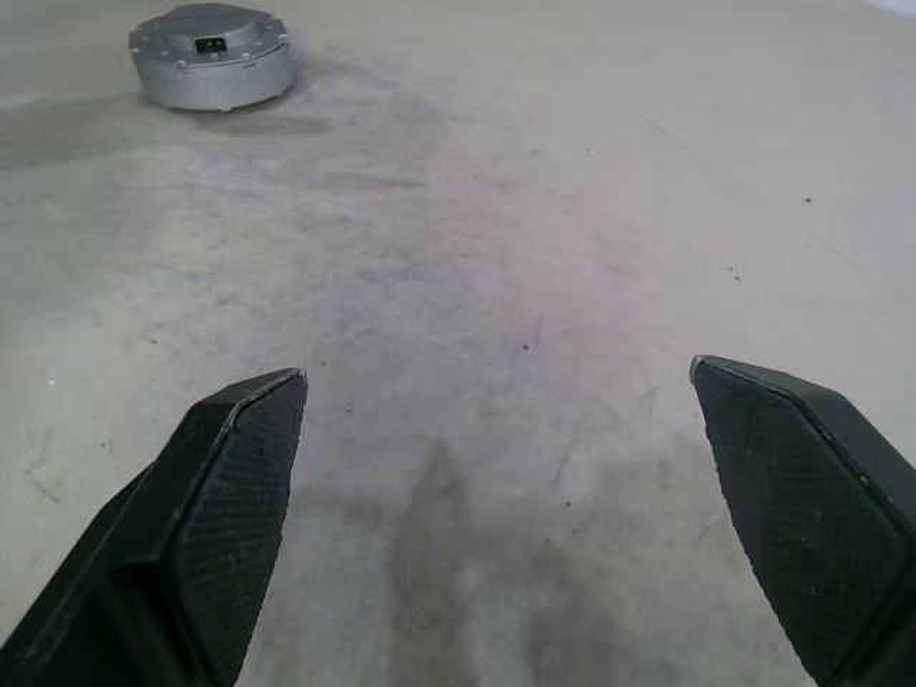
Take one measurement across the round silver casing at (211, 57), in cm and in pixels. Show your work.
Real span ≈ 8.5 cm
Edges: (132, 57), (291, 57)
Apparent span = 291 - 132 = 159 px
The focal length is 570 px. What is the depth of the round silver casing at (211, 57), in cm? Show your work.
Depth = focal length * real span / apparent span = 570 * 8.5 / 159 = 30.5 cm
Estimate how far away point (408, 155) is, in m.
0.288
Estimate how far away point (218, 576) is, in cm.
6.6
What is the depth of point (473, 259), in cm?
22.7
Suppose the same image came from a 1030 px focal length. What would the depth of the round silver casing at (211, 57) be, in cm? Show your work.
Depth = focal length * real span / apparent span = 1030 * 8.5 / 159 = 55.1 cm
